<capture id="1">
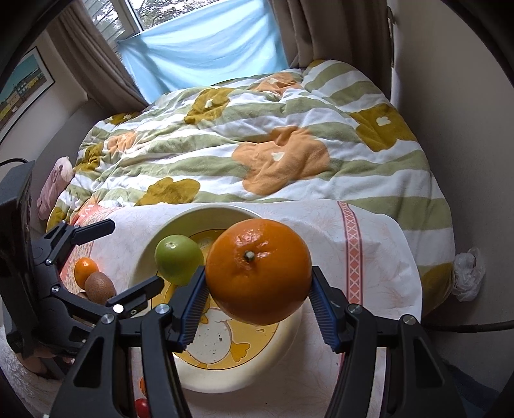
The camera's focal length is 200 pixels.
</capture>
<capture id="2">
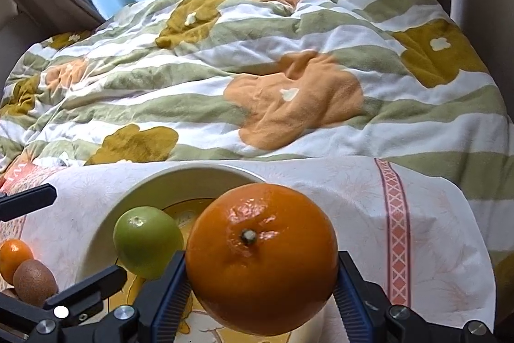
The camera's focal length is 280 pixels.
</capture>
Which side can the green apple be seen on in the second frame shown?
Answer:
left
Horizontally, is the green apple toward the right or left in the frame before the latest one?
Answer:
left
